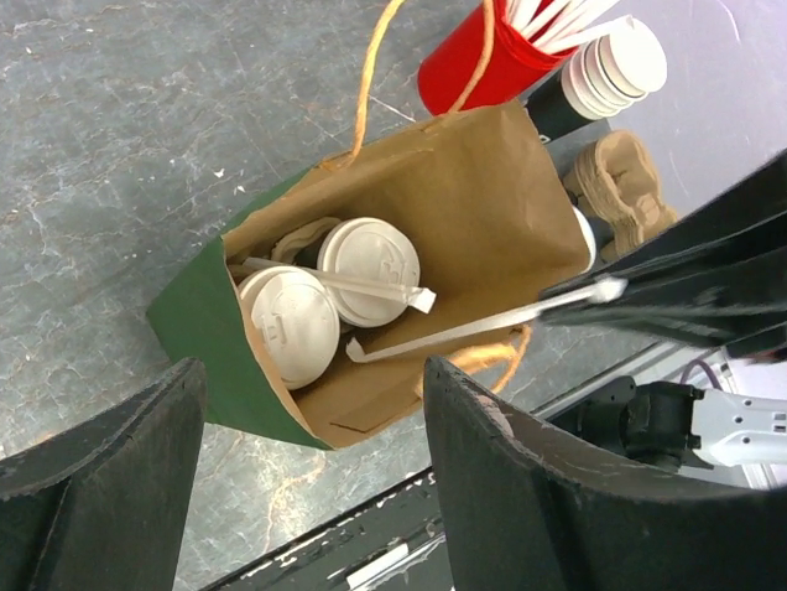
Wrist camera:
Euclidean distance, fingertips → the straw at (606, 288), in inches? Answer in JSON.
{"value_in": 6.3}

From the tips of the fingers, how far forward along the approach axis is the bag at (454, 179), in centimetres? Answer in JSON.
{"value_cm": 23.0}

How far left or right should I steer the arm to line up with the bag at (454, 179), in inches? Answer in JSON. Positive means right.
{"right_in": 4.0}

